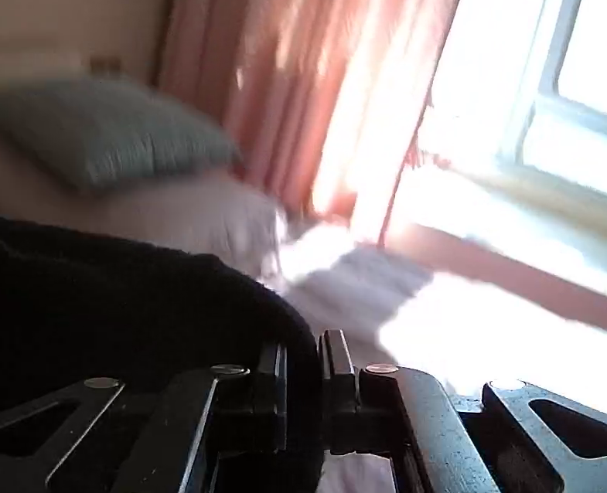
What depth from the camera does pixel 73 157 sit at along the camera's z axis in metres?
0.859

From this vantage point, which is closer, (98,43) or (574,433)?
(574,433)

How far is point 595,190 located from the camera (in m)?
2.402

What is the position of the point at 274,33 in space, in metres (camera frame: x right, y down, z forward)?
(-0.096, -0.696, 1.792)

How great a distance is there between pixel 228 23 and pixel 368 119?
61.3cm

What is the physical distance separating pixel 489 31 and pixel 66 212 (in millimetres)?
2100

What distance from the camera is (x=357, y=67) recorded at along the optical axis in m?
1.749

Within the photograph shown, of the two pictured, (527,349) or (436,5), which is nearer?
(527,349)

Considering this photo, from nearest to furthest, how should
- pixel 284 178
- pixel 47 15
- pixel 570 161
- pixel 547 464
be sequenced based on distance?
pixel 547 464, pixel 47 15, pixel 284 178, pixel 570 161

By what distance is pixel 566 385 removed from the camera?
2.864ft

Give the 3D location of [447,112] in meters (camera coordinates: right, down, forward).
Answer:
(0.655, -0.601, 2.503)

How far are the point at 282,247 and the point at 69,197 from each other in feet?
1.442

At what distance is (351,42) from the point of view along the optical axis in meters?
1.744

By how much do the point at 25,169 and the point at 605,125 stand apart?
7.762ft

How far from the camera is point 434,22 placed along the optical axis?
5.544ft

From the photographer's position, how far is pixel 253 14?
1778 mm

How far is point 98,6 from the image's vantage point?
1.756m

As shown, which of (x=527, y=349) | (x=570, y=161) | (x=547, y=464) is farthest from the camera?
(x=570, y=161)

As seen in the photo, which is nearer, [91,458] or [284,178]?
[91,458]

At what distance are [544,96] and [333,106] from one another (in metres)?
1.136

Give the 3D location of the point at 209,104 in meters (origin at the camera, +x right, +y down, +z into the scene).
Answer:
(-0.352, -0.530, 2.093)

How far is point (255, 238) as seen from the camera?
44.03 inches

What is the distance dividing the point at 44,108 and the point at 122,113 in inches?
5.72
